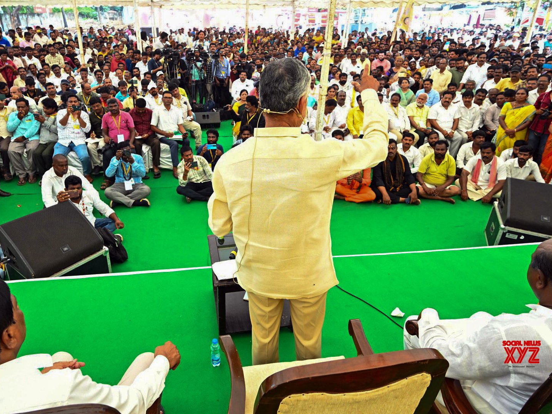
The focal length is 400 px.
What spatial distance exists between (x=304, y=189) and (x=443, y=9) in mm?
39008

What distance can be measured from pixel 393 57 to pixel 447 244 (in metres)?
9.41

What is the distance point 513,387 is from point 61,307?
2698 mm

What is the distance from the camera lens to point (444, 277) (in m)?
3.34

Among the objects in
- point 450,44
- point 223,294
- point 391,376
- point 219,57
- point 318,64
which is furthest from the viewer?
point 450,44

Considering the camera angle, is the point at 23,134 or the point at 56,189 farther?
the point at 23,134

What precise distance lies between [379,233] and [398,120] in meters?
2.97

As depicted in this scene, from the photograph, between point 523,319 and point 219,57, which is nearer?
point 523,319

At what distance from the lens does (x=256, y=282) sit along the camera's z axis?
5.08ft

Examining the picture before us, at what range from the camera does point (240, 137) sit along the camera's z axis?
18.3 ft

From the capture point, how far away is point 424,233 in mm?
4562

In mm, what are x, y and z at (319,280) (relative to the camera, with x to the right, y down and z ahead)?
(167, 285, 1550)

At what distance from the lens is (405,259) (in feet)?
11.6

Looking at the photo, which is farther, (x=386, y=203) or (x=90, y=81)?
(x=90, y=81)

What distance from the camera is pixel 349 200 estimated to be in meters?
5.23

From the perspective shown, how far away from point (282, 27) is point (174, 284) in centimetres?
3284

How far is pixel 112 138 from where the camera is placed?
580 cm

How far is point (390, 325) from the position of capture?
9.06ft

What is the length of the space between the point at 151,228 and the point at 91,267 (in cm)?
122

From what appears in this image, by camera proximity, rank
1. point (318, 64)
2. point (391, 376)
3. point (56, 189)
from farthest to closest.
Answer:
point (318, 64) > point (56, 189) > point (391, 376)

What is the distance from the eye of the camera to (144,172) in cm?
526

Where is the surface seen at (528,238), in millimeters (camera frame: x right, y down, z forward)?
(2378, 301, 3925)

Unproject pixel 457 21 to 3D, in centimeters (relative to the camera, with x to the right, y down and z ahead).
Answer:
(1507, -1553, 3428)
